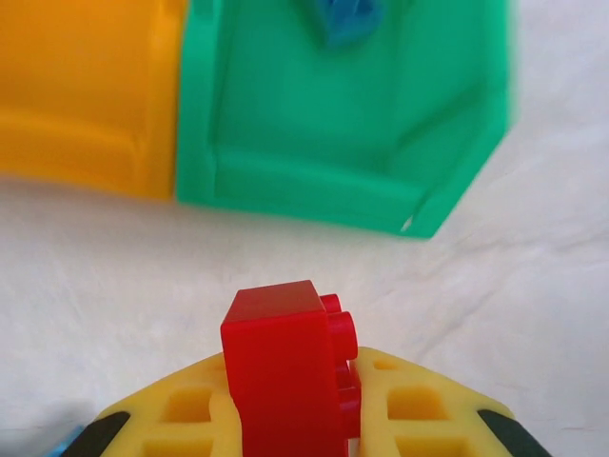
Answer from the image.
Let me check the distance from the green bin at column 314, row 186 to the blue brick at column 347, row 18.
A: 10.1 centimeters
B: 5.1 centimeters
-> A
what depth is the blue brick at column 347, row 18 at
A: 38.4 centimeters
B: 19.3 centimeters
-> B
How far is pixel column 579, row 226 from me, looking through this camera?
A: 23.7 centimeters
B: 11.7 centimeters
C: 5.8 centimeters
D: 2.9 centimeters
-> A
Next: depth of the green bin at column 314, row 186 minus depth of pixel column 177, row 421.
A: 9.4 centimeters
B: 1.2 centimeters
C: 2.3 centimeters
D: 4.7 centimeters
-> A
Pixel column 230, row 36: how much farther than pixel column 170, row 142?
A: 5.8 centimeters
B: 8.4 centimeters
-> A
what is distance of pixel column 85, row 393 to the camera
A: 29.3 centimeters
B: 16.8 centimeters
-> B
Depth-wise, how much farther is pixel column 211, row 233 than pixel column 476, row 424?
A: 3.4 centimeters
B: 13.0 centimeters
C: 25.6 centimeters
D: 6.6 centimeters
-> B
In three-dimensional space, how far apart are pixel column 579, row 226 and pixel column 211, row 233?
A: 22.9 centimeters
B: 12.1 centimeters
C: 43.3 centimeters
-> A
